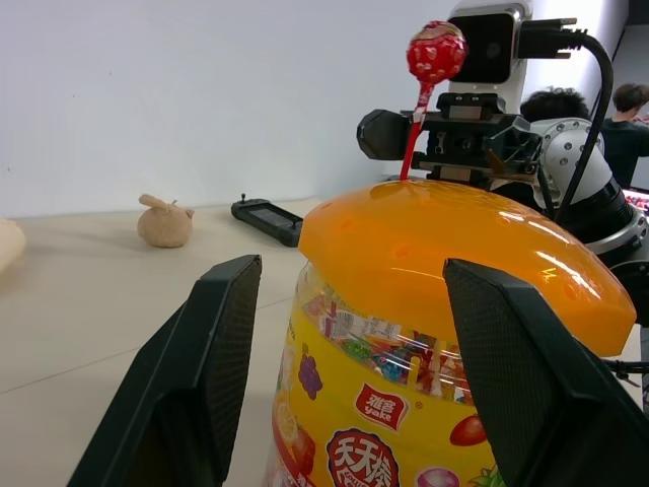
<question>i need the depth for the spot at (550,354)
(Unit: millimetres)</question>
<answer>About 61 mm from the camera.</answer>
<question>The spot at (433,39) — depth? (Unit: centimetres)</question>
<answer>About 18.2 cm.</answer>
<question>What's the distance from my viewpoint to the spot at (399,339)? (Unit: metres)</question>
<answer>Estimated at 0.135 m.</answer>
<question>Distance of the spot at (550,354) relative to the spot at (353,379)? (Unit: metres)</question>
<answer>The distance is about 0.092 m.</answer>
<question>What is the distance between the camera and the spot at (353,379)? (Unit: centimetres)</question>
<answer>Somewhere near 14.4 cm.</answer>
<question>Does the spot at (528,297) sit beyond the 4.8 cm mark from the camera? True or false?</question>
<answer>true</answer>
